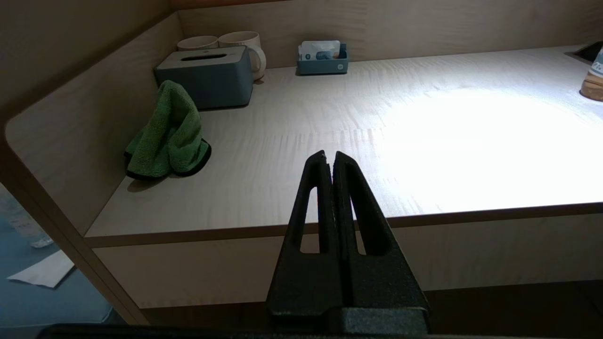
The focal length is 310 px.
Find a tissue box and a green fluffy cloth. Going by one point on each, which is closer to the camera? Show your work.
Tissue box: at (212, 73), depth ≈ 55.3 cm
Green fluffy cloth: at (168, 149), depth ≈ 43.7 cm
Compare the depths: 43.7 < 55.3
Closer to the camera: green fluffy cloth
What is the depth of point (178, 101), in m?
0.425
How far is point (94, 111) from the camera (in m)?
0.394
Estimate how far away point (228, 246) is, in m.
0.375
